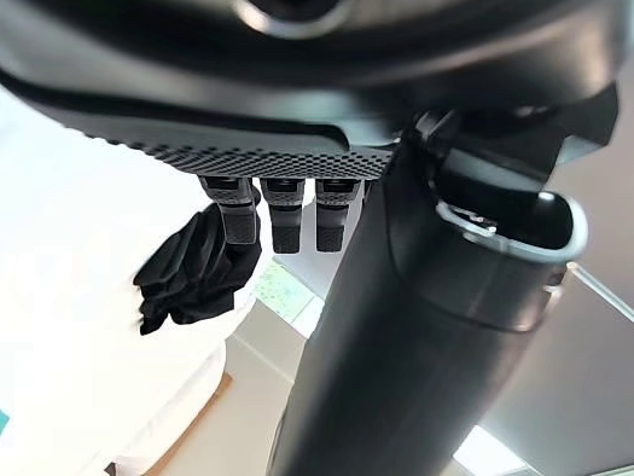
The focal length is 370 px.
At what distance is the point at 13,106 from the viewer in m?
0.279

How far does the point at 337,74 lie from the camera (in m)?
0.052

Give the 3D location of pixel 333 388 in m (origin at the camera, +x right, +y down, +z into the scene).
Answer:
(0.003, 0.027, 0.065)

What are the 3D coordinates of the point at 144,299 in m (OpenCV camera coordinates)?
(-0.318, 0.113, 0.677)

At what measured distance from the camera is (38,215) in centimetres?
28.7

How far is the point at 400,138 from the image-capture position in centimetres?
6.7

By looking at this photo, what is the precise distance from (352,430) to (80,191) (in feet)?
1.101

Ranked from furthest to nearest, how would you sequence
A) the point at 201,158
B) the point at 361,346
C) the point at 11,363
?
the point at 11,363 → the point at 201,158 → the point at 361,346

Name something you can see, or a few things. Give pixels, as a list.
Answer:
- black garment (188, 272)

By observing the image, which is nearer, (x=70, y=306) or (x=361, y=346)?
(x=361, y=346)

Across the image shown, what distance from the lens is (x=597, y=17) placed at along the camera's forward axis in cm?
4.2

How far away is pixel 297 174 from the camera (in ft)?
0.316

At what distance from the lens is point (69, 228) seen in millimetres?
330

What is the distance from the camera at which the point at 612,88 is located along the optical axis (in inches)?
2.48

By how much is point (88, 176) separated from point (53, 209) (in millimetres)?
39

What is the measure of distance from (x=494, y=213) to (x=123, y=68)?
0.061 meters

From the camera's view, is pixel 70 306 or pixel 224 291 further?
pixel 224 291
